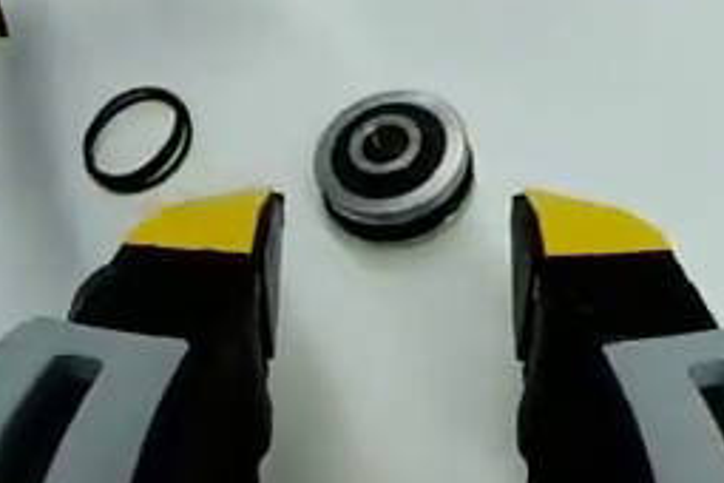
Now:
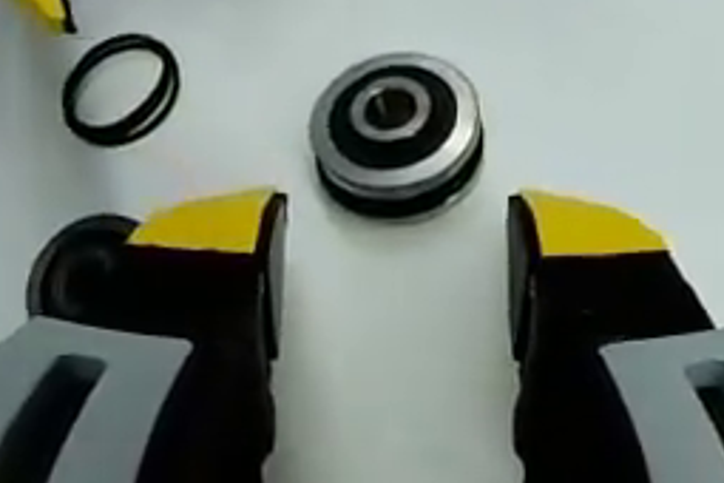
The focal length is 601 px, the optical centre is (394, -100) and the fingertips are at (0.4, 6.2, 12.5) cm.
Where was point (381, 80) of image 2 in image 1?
[376, 118]
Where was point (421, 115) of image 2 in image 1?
[413, 147]
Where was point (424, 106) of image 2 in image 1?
[416, 139]
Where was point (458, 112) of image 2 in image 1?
[448, 142]
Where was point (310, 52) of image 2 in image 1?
[307, 92]
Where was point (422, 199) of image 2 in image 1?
[419, 222]
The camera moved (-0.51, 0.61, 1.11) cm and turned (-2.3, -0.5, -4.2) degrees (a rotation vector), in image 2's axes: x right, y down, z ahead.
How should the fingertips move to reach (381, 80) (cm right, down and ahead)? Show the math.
In image 1: (376, 118)
Lens distortion: too large to triangulate
Estimated depth ≈ 14.6 cm
Right of the camera = (x - centre x) * depth / focal length = (381 - 394) * 14.6 / 601 = -0.3 cm
Down from the camera = (y - centre y) * depth / focal length = (80 - (-100)) * 14.6 / 601 = 4.4 cm
From the fingertips = (right, down, depth) - fingertips = (-0.3, 4.4, 14.6) - (0.4, 6.2, 12.5) = (-0.7, -1.8, 2.1) cm
If I closed now, would that point be between the fingertips? no
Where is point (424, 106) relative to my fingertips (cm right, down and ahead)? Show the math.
In image 1: (416, 139)
Lens distortion: too large to triangulate
Estimated depth ≈ 13.6 cm
Right of the camera ≈ 0.7 cm
Down from the camera ≈ 4.9 cm
From the fingertips = (right, down, depth) - fingertips = (0.7, 4.9, 13.6) - (0.4, 6.2, 12.5) = (0.3, -1.3, 1.1) cm
If I closed now, would that point be between the fingertips? maybe
